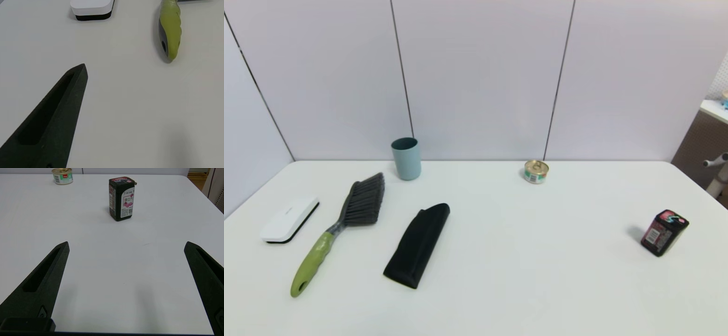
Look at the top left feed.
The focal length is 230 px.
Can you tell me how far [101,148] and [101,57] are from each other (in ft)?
0.41

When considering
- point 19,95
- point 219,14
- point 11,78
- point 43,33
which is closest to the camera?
point 19,95

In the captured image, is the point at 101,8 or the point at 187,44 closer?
the point at 187,44

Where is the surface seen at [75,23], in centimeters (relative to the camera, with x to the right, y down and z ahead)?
(-5.3, -9.2, 36.7)

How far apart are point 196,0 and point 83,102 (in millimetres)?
257

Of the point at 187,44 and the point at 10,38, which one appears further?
the point at 10,38

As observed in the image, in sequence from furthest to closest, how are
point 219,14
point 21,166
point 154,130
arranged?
point 219,14, point 154,130, point 21,166

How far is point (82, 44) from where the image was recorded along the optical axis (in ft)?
1.06

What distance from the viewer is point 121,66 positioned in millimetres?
276

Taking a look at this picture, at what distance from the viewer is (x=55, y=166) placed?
3.32 inches

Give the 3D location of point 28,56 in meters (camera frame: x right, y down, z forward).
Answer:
(-0.103, -0.035, 0.323)

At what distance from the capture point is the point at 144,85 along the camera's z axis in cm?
24.7

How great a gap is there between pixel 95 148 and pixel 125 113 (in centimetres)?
4.3

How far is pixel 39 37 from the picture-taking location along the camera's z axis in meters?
0.35

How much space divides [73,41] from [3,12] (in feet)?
0.57

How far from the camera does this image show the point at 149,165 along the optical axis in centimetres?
18.4

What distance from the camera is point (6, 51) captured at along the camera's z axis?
0.34 metres

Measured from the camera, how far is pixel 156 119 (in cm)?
21.4

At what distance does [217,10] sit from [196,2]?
4.2 centimetres

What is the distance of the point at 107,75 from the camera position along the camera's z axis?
0.884ft

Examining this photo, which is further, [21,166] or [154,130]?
[154,130]

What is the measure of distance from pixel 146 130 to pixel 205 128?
0.05 meters

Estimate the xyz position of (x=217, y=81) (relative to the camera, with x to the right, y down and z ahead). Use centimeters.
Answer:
(11.3, -0.3, 23.1)
